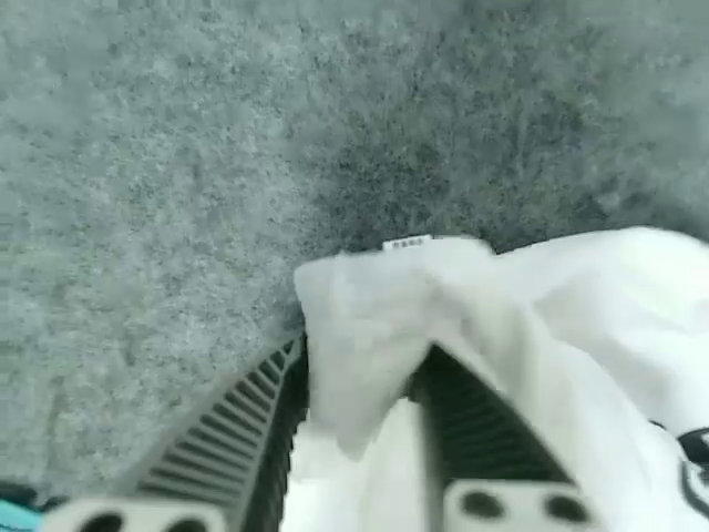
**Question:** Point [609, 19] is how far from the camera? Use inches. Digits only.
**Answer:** 5.8

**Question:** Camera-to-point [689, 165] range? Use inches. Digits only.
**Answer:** 6.3

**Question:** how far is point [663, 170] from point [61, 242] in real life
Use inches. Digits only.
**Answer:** 7.4

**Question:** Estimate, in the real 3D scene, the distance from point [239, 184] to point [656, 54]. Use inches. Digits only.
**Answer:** 5.2

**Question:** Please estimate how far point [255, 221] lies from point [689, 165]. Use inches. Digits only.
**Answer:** 5.5

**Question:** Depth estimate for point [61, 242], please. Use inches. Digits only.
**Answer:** 6.0

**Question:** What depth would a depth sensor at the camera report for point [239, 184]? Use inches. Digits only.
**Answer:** 6.0

